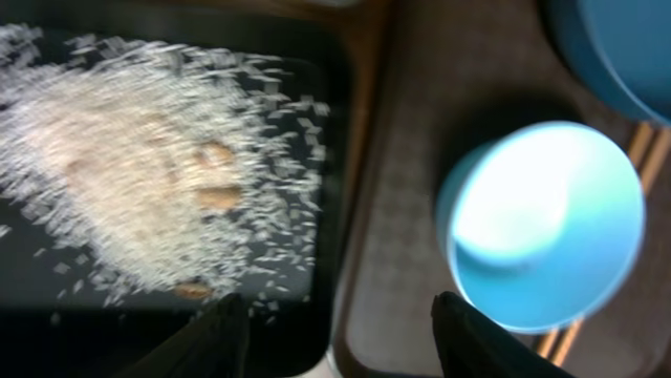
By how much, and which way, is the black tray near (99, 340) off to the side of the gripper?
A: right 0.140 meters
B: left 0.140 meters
B
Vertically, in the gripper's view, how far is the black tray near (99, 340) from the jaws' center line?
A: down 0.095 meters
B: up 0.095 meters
A
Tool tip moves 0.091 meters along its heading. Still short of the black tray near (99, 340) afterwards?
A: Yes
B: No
B
